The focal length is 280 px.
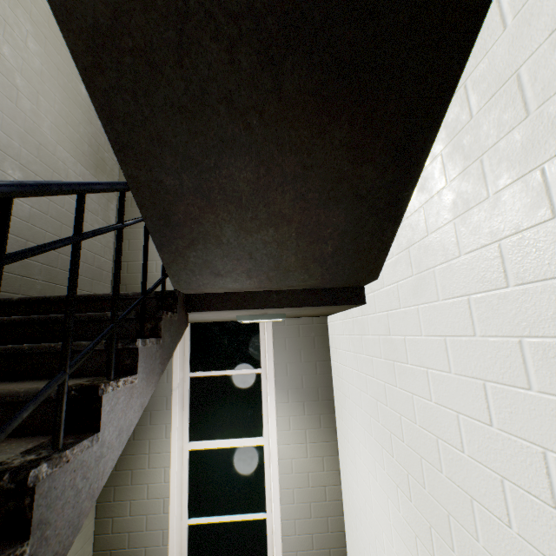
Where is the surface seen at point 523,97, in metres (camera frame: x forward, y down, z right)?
(0.87, -0.56, 0.77)

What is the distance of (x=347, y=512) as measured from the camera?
3.27 m

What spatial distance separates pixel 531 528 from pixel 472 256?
93 centimetres

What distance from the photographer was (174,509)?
3359 mm

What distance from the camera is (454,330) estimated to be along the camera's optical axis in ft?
4.06

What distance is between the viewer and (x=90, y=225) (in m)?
3.49

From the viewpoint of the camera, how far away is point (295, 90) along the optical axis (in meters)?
1.13

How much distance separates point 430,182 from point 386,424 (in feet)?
5.49

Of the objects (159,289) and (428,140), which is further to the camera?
(159,289)

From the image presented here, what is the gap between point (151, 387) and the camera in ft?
5.15

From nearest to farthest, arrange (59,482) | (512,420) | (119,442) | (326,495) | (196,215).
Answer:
(59,482) < (512,420) < (119,442) < (196,215) < (326,495)

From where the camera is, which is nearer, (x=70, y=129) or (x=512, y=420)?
(x=512, y=420)

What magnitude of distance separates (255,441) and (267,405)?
1.56 feet

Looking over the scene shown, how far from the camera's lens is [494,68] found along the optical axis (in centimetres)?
97

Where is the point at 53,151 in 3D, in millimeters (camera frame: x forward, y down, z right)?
(2918, -1327, -2357)

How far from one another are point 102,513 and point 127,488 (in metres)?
0.37

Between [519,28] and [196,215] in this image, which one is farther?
[196,215]

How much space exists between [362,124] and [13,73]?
3213mm

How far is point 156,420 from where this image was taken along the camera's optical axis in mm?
3566

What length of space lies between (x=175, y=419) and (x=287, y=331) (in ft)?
5.94

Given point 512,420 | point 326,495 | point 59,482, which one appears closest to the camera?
point 59,482

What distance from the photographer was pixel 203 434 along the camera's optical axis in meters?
3.72

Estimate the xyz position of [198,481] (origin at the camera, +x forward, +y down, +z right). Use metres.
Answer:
(3.61, 2.65, -1.03)
